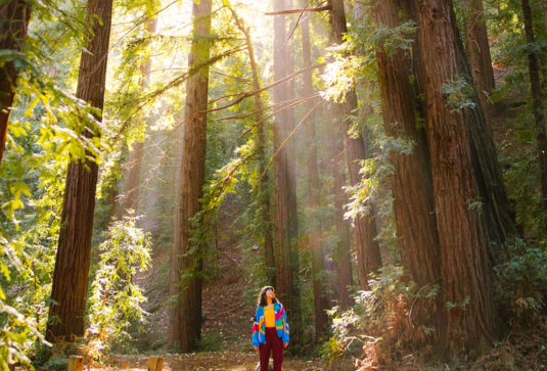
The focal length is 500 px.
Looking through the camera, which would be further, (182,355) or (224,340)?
(224,340)

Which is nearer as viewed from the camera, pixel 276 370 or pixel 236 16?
pixel 276 370

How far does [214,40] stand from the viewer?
12957mm

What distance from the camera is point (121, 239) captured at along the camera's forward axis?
36.7 feet

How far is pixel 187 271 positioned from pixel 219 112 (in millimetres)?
8914

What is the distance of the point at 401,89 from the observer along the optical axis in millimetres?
9224

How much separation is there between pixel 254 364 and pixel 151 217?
16758mm

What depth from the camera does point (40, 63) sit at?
438cm

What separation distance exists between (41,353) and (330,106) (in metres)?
8.95

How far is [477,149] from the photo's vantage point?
29.9 ft

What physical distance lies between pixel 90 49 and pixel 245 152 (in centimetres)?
486

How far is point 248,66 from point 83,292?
8562mm

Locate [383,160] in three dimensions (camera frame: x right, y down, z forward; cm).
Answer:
(194, -43, 883)

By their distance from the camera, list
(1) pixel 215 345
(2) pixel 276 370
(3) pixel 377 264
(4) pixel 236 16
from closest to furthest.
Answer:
(2) pixel 276 370
(3) pixel 377 264
(4) pixel 236 16
(1) pixel 215 345

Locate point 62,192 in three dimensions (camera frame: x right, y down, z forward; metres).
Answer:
(-4.87, 0.17, 11.42)

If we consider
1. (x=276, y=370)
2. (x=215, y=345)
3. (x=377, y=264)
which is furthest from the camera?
(x=215, y=345)

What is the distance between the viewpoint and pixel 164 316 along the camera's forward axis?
69.4 ft

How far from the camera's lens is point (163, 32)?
12.9m

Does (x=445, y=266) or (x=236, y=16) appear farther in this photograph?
(x=236, y=16)

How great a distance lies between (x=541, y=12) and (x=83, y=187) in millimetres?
11486

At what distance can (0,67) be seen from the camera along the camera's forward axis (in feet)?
13.0

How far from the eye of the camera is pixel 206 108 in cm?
1433

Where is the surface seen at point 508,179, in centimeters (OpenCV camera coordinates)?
(673, -18, 1448)
